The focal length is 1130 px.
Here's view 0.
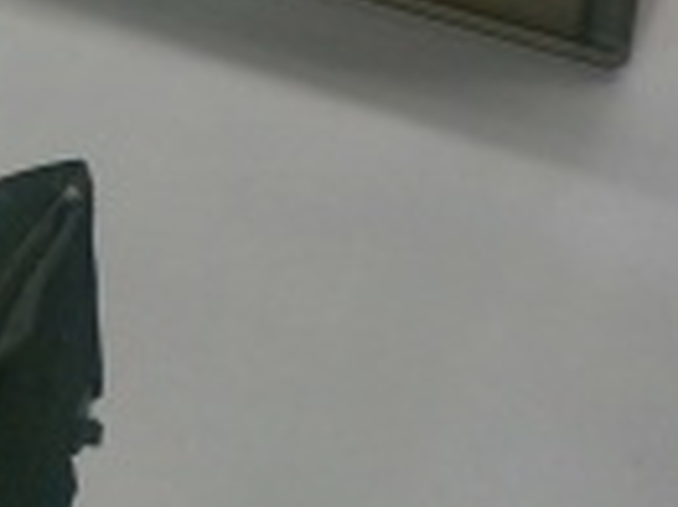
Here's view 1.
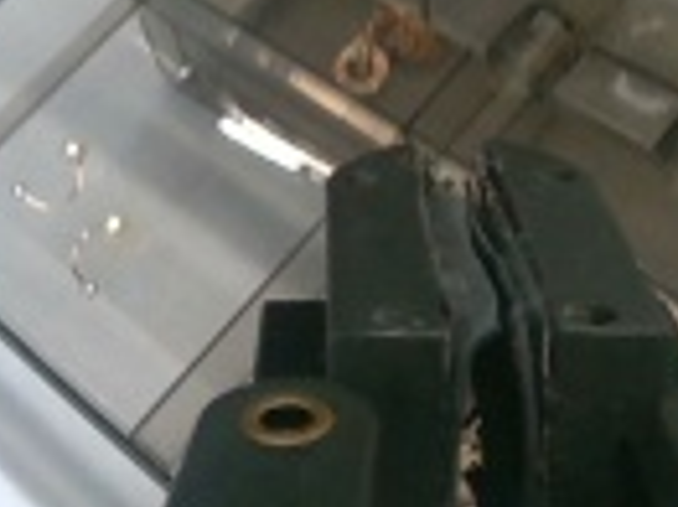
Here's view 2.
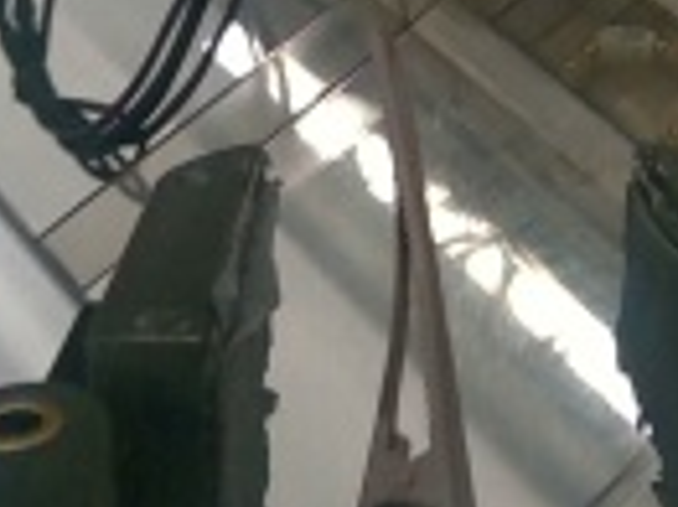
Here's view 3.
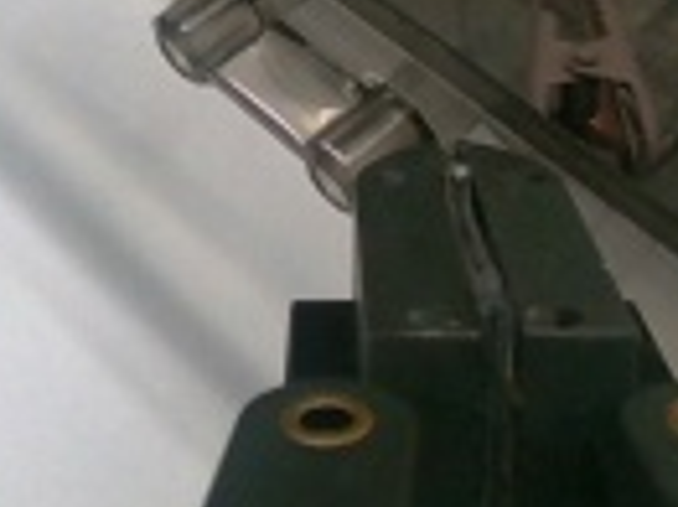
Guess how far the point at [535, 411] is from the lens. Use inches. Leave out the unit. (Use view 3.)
3.1
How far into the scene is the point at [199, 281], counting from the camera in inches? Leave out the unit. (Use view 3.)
8.3
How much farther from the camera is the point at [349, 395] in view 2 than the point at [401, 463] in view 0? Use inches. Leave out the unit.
1.7
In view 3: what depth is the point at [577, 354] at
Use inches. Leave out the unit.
3.0
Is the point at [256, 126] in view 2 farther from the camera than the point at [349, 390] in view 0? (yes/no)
yes
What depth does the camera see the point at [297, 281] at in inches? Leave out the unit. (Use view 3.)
8.2
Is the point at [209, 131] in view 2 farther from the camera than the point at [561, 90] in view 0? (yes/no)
yes
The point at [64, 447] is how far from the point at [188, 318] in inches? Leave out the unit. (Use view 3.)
1.2
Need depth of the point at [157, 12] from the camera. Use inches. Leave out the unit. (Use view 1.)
9.2
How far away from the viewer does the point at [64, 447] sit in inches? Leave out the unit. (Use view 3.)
7.8
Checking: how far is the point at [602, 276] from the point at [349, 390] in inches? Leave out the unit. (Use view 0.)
1.9
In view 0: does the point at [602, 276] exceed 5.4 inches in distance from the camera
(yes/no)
yes
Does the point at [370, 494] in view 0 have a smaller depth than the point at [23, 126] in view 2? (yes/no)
yes
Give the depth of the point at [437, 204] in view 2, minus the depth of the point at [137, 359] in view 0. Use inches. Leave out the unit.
1.7
